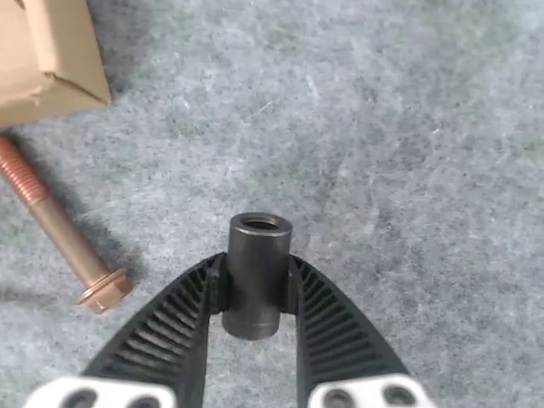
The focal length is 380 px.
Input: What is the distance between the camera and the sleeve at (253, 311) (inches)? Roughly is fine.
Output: Maybe 5 inches.
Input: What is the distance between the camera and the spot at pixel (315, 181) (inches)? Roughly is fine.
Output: Maybe 6 inches.
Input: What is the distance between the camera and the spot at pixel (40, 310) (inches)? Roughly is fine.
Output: Maybe 6 inches.
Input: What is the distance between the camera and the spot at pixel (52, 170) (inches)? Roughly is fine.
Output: Maybe 6 inches.
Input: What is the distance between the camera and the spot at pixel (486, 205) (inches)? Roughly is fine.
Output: Maybe 6 inches.
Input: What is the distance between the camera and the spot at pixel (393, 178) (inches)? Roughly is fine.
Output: Maybe 6 inches.
